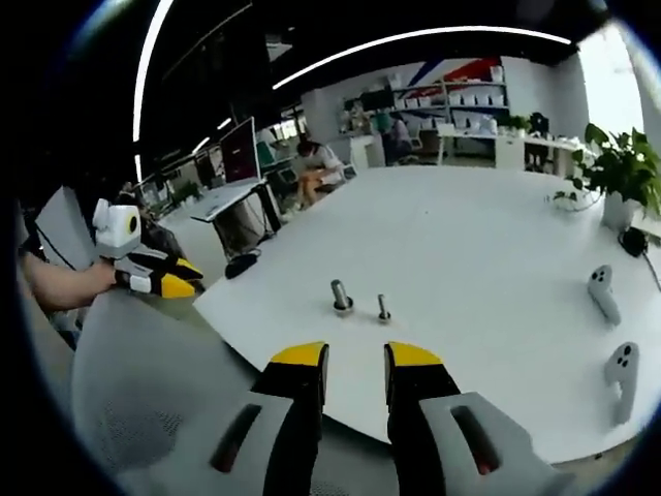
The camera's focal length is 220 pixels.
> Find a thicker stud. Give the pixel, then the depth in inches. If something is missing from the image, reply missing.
column 341, row 297, 13.9 in
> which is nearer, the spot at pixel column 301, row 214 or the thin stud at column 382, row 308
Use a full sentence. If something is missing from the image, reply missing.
Looking at the spot at pixel column 301, row 214 and the thin stud at column 382, row 308, the camera sits closer to the thin stud at column 382, row 308.
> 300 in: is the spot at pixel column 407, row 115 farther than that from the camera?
Nope.
